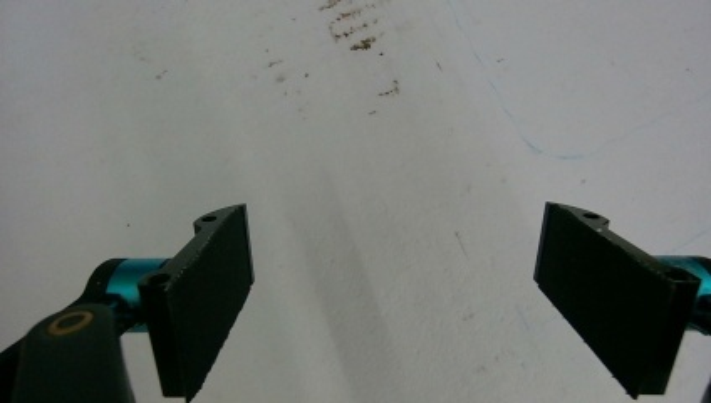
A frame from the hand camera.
What depth does the camera see the bare white cover at (361, 126) at? -> 0.211 m.
Camera distance of the point at (163, 62)? -> 0.210 m.
What distance separates the point at (530, 146) from the camera? -> 0.217 m.
Depth-wise, which is further back, the point at (616, 66) or the point at (230, 375)? -> The point at (616, 66).
I want to know how far the point at (322, 170) is from the camera. -> 0.205 m.
The bare white cover at (361, 126) from the point at (230, 375), distance? -> 0.150 m.
Distance of the point at (322, 170) relative to the point at (676, 178)? -> 0.215 m.
